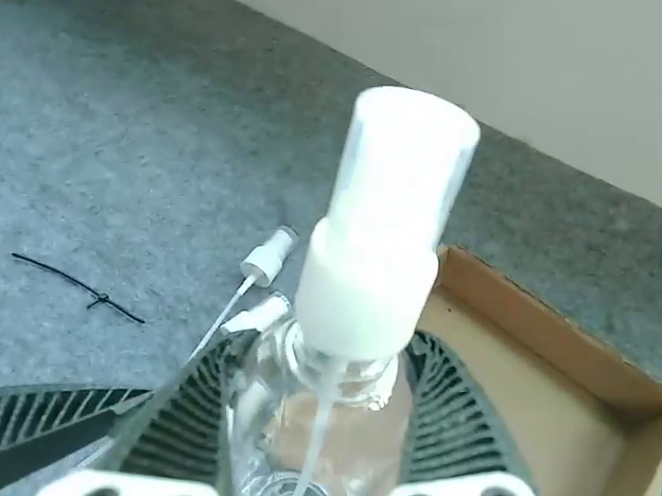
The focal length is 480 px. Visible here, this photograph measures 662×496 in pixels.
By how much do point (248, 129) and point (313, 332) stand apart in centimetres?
33.1

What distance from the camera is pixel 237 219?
1.140ft

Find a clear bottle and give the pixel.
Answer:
[343,386]

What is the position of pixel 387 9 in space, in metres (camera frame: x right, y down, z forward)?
(0.048, -0.201, 0.402)

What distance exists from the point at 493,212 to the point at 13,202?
13.84 inches

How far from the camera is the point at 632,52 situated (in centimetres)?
30.5

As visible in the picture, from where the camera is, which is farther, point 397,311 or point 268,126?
point 268,126

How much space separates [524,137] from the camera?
15.56 inches

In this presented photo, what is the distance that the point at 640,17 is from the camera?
11.43 inches

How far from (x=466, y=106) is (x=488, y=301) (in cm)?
19.9

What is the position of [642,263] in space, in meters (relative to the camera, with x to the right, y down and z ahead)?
(0.218, 0.011, 0.331)

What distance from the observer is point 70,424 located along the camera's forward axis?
13.5 centimetres

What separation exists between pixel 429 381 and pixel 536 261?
26.4 cm

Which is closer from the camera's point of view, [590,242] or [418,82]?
[590,242]

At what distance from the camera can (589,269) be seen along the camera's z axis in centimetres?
32.7

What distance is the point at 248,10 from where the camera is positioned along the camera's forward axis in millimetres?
501

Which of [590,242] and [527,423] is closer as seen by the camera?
[527,423]

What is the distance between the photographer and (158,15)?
0.49 m

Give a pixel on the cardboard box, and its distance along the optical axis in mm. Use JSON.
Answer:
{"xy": [544, 322], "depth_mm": 270}
